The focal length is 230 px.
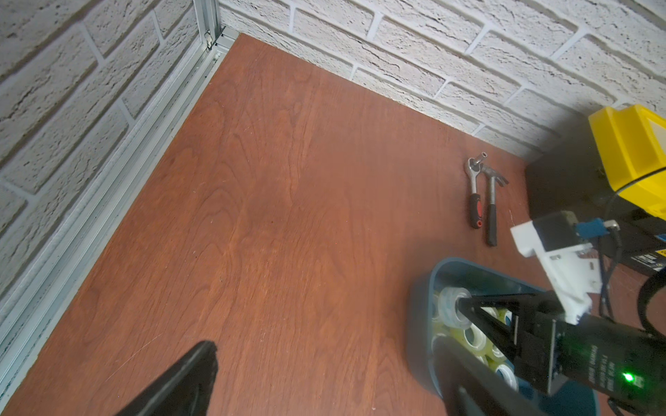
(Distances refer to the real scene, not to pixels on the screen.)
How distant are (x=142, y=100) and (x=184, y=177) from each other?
16.7 cm

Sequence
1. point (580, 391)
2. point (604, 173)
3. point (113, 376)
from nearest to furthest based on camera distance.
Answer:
1. point (113, 376)
2. point (580, 391)
3. point (604, 173)

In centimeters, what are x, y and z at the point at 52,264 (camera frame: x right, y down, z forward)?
(-32.8, 6.2, 26.5)

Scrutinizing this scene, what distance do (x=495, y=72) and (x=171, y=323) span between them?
2.126ft

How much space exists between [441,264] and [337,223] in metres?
0.15

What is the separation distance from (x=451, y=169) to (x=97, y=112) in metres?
0.58

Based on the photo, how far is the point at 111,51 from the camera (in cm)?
29.8

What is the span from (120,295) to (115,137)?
225 mm

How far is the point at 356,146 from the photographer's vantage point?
43.6 cm

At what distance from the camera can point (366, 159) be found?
431 millimetres

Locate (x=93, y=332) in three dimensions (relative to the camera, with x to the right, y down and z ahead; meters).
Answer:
(-0.251, 0.122, 0.237)

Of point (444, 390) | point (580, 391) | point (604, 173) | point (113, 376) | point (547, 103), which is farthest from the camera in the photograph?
point (547, 103)

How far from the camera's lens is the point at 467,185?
479mm

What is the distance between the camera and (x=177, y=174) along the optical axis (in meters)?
0.32

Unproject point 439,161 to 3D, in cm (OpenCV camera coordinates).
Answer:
(21.7, -8.8, 48.3)

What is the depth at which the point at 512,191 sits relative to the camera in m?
0.51

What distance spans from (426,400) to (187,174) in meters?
0.43

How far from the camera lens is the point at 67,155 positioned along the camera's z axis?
0.914 ft

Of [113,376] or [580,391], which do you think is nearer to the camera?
[113,376]

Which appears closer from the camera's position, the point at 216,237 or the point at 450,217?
the point at 216,237

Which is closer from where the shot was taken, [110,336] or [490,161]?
[110,336]

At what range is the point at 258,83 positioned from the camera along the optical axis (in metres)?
0.43

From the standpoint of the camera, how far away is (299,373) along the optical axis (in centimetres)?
27.4
